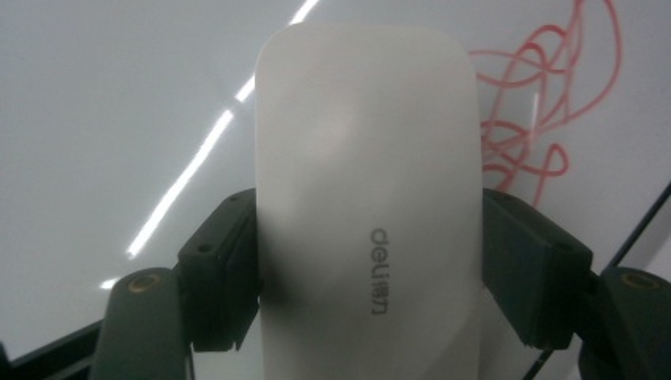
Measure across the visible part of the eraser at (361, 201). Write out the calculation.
Actual size ≈ 5.8 cm
Endpoints: (257, 201), (481, 201)
Size in pixels = 481 - 257 = 224 px
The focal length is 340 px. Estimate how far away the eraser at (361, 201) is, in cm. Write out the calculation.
Depth = focal length * actual size / size in pixels = 340 * 5.8 / 224 = 8.8 cm
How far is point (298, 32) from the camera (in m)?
0.088
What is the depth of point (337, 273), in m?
0.086
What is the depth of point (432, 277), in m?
0.088
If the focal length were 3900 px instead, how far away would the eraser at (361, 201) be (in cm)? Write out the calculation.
Depth = focal length * actual size / size in pixels = 3900 * 5.8 / 224 = 101.0 cm
